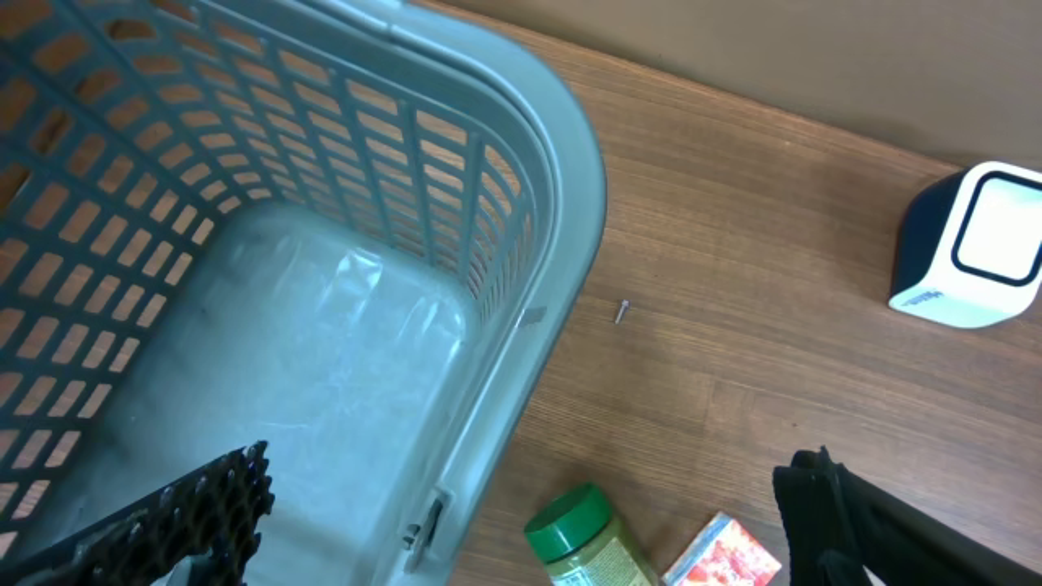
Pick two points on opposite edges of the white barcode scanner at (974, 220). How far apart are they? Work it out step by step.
Physical span ≈ 14.2 cm
Edge pixels: (960, 326), (983, 163)
Apparent span = √((983 − 960)² + (326 − 163)²) = 165 px
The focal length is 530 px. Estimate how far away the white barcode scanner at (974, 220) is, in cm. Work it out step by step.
Depth = focal length × physical span / apparent span = 530 × 14.2 / 165 = 45.6 cm
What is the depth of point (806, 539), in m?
0.087
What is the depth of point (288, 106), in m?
0.286
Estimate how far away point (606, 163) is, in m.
0.498
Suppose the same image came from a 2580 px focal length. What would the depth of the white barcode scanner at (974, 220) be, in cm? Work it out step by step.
Depth = focal length × physical span / apparent span = 2580 × 14.2 / 165 = 222.0 cm
